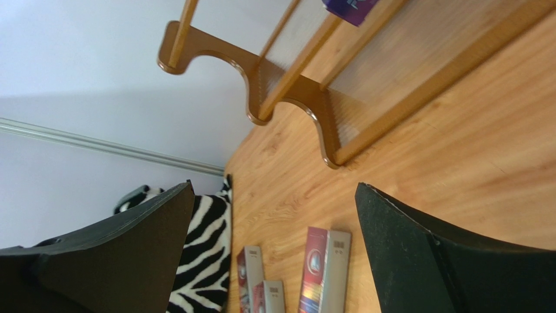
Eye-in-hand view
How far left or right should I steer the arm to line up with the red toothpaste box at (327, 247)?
7.3 centimetres to the right.
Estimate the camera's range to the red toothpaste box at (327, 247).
38.7 centimetres.
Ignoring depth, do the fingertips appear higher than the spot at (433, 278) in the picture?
Yes.
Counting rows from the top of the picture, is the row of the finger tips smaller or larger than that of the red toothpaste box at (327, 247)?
Smaller.
